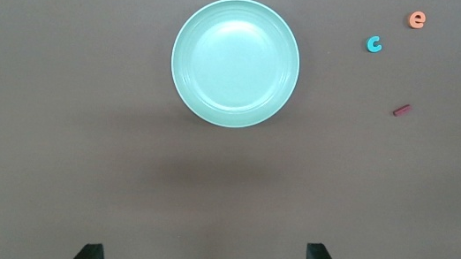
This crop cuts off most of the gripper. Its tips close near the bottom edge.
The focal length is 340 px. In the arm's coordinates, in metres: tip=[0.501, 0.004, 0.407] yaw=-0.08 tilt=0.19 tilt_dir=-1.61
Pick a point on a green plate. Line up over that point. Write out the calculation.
Green plate: at (236, 57)
Where the gripper would land: (218, 90)
Gap right in the picture: about 0.030 m
Gap up in the picture: about 0.051 m
Picture right, in the arm's axes = (cos(yaw), sin(yaw)) = (cos(-0.08), sin(-0.08)) = (0.997, -0.080)
Picture up, in the arm's axes = (-sin(yaw), cos(yaw)) = (0.080, 0.997)
Move = gap right * picture right + gap up * picture up = 0.030 * (0.997, -0.080) + 0.051 * (0.080, 0.997) = (0.034, 0.048) m
Goal = tip + move = (0.501, 0.004) + (0.034, 0.048) = (0.535, 0.052) m
Length of the move = sqrt(0.034^2 + 0.048^2) = 0.059 m
Lined up already (within 0.02 m)? 0.059 >= 0.02, so no
